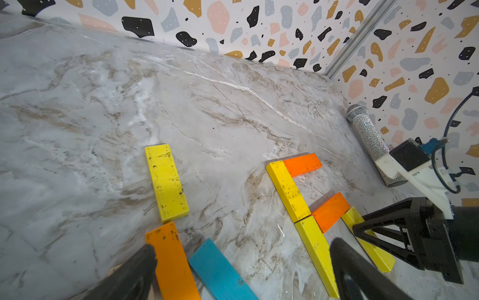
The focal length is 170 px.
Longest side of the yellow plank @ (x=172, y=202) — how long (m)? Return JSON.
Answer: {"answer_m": 0.089}
